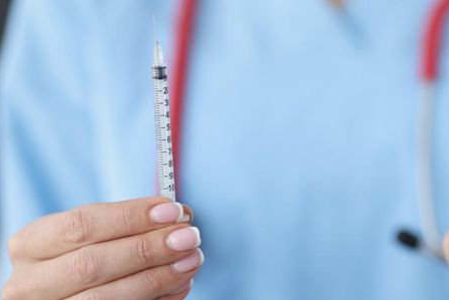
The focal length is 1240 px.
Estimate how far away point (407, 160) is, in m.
0.781
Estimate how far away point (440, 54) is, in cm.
78.3
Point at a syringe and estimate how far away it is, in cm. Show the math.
Location: (162, 126)
Opposite edges: (154, 21), (169, 199)
Size in the image = √((169 − 154)² + (199 − 21)²) = 179 px
Physical size ≈ 8.9 cm
Depth = focal length × physical size ÷ size in the image = 1240 × 8.9 ÷ 179 = 61.7 cm
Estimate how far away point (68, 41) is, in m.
0.792
